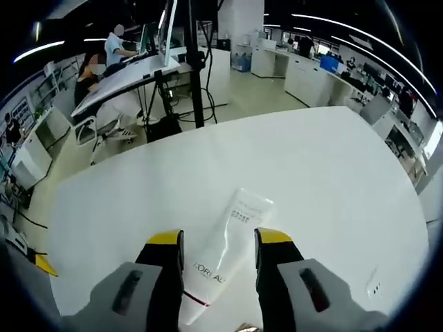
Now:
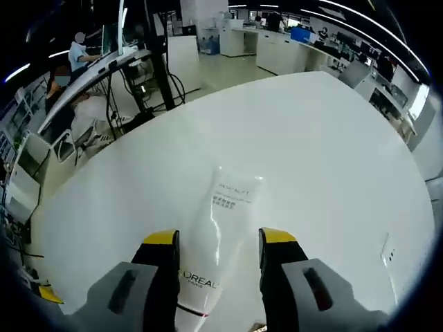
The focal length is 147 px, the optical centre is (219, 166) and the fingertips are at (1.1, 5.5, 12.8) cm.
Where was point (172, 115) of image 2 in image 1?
[205, 132]
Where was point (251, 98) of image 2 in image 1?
[278, 128]
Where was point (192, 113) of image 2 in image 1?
[224, 133]
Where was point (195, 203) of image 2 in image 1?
[214, 214]
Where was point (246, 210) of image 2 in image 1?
[257, 225]
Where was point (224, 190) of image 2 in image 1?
[242, 207]
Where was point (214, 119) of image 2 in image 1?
[242, 143]
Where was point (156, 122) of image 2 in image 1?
[187, 136]
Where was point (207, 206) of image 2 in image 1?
[225, 217]
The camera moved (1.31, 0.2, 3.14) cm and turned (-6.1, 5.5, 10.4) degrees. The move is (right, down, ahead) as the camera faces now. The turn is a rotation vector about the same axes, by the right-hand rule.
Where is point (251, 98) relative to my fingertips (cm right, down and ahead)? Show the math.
Match in image 1: (278, 128)
Lens distortion: small
With the camera's turn undone = (278, 128) rotated by (6.1, -5.5, -10.4) degrees = (255, 103)
Disparity in y = 103 - 98 = 5 px, too small to triangulate
Estimated depth ≈ 27.1 cm
Right of the camera ≈ 6.5 cm
Down from the camera ≈ -13.9 cm
Offset = (right, down, depth) - fingertips = (6.5, -13.9, 27.1) - (1.1, 5.5, 12.8) = (5.4, -19.4, 14.3) cm
Between the fingers? no
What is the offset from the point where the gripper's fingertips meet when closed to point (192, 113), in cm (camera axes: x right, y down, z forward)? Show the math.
Match in image 1: (224, 133)
Lens distortion: small
With the camera's turn undone = (224, 133) rotated by (6.1, -5.5, -10.4) degrees = (202, 117)
Disparity in x = 202 - 192 = 10 px
Pixels from centre = 202 - 219 = -17 px
Depth = (focal length * move right - pixels from centre * move ahead) / disparity = (147 * 1.31 - (-17) * 3.14) / 10 = (192.57 - (-53.38)) / 10 = 245.95 / 10 = 24.6 cm
Right of the camera ≈ -4.8 cm
Down from the camera ≈ -9.6 cm
Offset = (right, down, depth) - fingertips = (-4.8, -9.6, 24.6) - (1.1, 5.5, 12.8) = (-5.9, -15.1, 11.8) cm
Between the fingers? no
